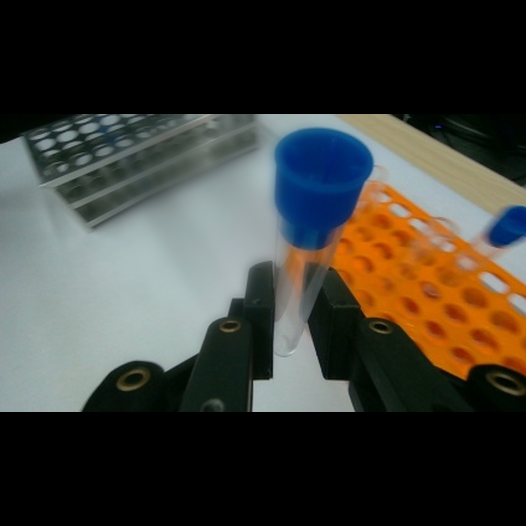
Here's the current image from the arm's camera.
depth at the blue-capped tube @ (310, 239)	0.05 meters
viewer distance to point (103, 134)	0.28 meters
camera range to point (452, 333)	0.18 meters
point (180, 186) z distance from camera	0.34 meters
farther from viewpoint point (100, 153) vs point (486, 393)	Point (100, 153)
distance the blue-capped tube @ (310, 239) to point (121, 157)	0.30 meters
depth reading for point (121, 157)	0.28 meters
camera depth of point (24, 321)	0.26 meters
